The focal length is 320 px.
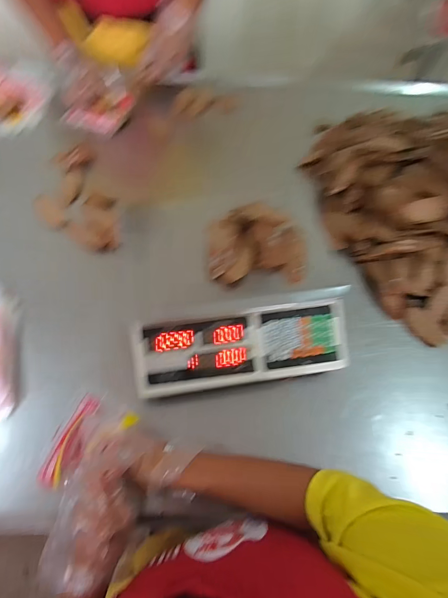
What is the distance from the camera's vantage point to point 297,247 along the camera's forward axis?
0.507 m

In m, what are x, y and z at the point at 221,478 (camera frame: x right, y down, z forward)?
(-0.005, 0.212, 0.339)

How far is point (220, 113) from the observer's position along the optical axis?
1.001 m

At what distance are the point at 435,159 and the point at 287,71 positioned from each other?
1.694m

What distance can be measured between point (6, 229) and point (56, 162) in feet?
0.638

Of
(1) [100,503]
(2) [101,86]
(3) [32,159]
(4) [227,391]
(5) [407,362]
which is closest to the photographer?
(1) [100,503]

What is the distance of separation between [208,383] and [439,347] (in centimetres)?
42.2

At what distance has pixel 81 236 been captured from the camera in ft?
2.082

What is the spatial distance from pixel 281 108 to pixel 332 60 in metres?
0.978

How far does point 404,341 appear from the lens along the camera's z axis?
59.9 centimetres

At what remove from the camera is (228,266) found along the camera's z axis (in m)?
0.481

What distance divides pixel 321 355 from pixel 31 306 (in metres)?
0.490

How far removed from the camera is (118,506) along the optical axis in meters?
0.311

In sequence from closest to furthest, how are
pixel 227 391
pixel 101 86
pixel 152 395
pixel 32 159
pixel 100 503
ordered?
1. pixel 100 503
2. pixel 152 395
3. pixel 227 391
4. pixel 32 159
5. pixel 101 86

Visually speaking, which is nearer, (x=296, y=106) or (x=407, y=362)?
(x=407, y=362)

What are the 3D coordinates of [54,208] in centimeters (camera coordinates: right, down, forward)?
(-36.1, -17.3, 67.9)

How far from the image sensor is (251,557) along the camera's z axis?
0.839 ft

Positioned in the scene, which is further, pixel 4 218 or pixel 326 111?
pixel 326 111

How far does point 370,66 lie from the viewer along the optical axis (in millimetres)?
1827

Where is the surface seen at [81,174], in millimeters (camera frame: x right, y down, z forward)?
(-321, -255, 730)

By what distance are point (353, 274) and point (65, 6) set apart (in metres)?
0.965

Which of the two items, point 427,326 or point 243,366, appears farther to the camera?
point 427,326

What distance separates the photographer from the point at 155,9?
88.7 centimetres
